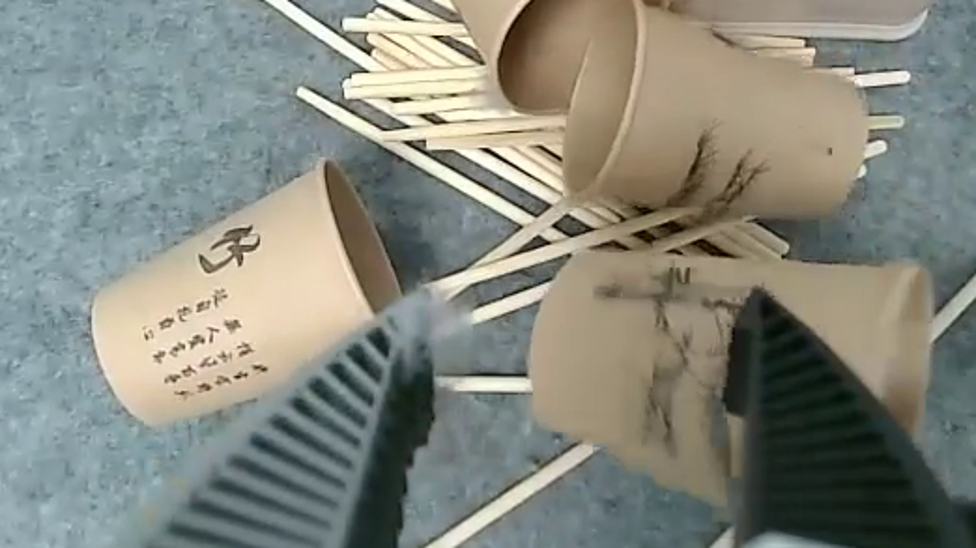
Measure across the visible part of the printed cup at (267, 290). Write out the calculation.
Actual size ≈ 10.4 cm
Endpoints: (109, 381), (375, 229)
Size in the image = √((375 - 109)² + (381 - 229)²) = 306 px
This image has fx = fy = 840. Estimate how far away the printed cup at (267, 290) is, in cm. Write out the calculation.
Distance from the camera = focal length × actual size / size in the image = 840 × 10.4 / 306 = 28.5 cm
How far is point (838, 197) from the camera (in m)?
0.278
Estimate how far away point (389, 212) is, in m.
0.339
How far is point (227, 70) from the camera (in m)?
0.358
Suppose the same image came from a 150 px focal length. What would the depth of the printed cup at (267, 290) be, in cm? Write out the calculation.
Distance from the camera = focal length × actual size / size in the image = 150 × 10.4 / 306 = 5.1 cm
